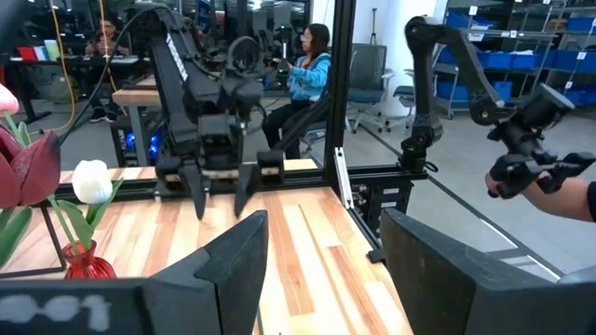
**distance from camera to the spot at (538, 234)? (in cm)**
Roughly 213.0 centimetres.

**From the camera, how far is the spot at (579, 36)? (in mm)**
Roughly 4288 millimetres.

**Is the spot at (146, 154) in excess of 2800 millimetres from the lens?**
No.

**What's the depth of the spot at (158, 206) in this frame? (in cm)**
Roughly 66.8 centimetres.

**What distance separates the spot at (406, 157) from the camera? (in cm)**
Roughly 83.7 centimetres.

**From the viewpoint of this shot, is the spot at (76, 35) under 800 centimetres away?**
Yes.

